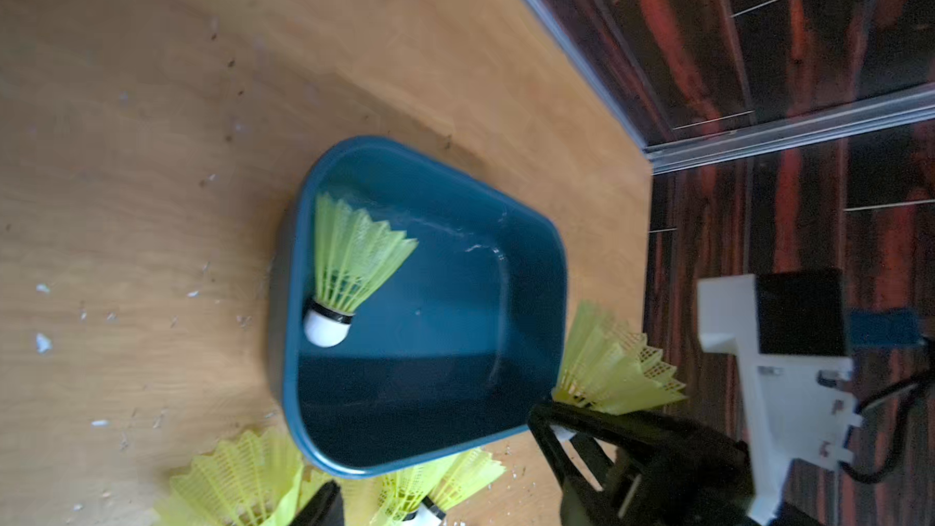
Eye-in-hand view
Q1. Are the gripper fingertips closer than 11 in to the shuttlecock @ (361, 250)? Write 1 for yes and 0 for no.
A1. 1

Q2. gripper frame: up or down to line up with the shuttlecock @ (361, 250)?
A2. up

